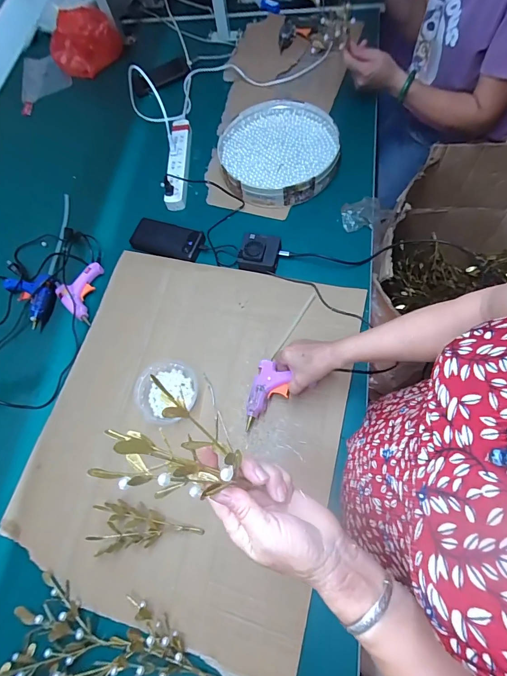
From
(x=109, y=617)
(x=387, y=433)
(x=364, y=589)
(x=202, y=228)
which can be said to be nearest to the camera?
(x=364, y=589)

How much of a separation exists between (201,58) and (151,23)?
0.405 meters

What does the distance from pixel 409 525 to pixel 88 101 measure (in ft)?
4.501

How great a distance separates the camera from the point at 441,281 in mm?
1049

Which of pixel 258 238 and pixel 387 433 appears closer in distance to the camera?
pixel 387 433

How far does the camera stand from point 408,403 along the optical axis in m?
0.424

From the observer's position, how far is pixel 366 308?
0.668m

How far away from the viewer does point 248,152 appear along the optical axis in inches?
34.05

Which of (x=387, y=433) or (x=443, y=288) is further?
(x=443, y=288)

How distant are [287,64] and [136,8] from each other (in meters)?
0.766

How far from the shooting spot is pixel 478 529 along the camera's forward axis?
214 mm

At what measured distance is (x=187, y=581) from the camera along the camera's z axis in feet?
1.772

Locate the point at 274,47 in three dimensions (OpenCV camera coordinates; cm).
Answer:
(6.3, -86.1, 106.1)

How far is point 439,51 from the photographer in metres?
0.810

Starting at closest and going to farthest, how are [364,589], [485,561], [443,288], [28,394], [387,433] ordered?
[485,561] → [364,589] → [387,433] → [28,394] → [443,288]

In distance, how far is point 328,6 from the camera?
1.011 metres

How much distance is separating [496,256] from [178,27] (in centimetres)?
131.0

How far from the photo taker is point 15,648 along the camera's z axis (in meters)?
0.526

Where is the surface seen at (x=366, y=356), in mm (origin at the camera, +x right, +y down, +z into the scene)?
(159, 25, 504)

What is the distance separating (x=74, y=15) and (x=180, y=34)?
33.7 cm

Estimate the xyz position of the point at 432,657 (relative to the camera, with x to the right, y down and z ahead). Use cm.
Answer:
(13.6, 24.3, 27.2)

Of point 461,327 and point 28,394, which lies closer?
point 461,327

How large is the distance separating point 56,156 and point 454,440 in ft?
3.904
